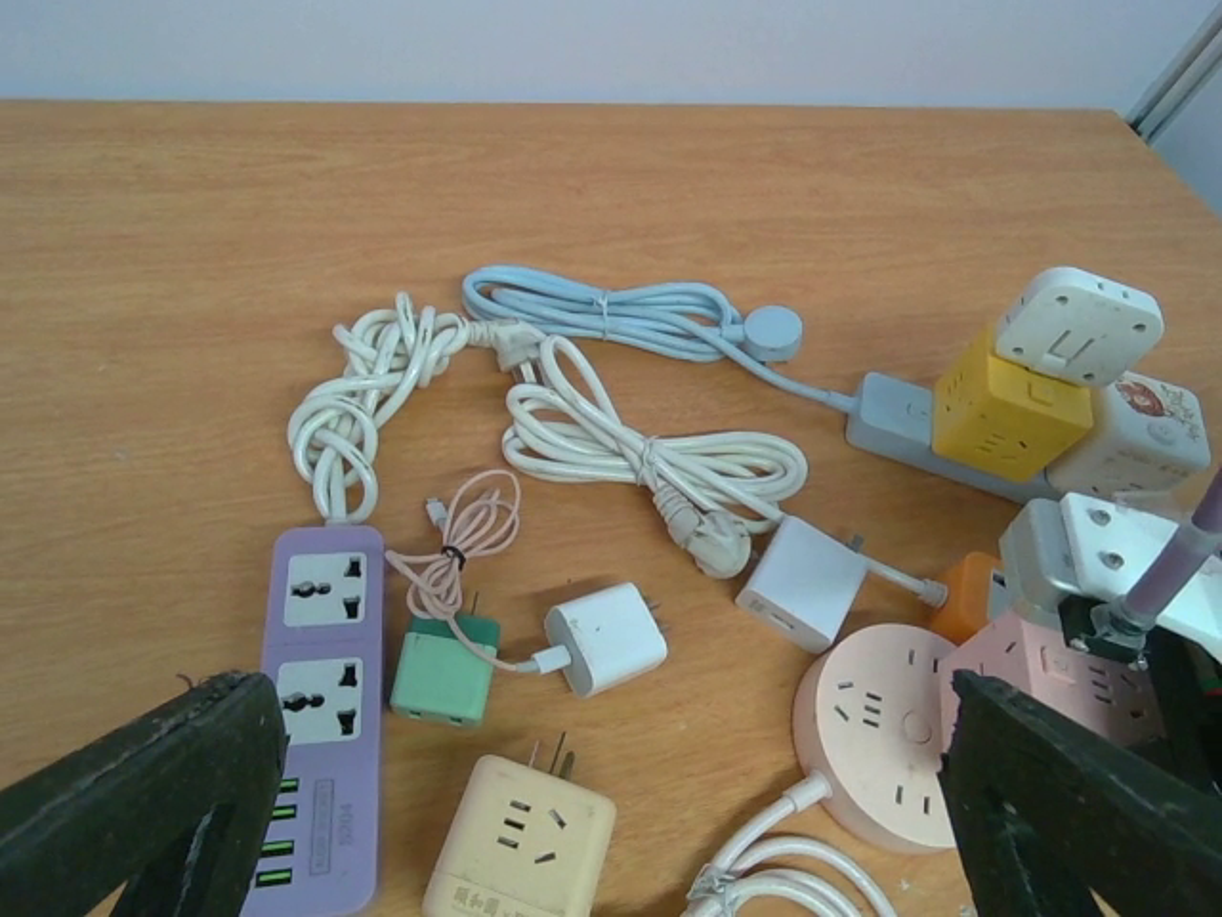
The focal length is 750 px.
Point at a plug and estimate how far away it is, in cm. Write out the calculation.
Location: (527, 839)
Endpoints: (449, 831), (597, 882)
Apparent size = sqrt((597 - 449)**2 + (882 - 831)**2) = 157 px
Physical size ~ 5.6 cm
Distance from the camera = focal length * physical size / apparent size = 750 * 5.6 / 157 = 26.8 cm
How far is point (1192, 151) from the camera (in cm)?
75.8
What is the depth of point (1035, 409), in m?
0.389
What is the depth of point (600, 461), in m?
0.407
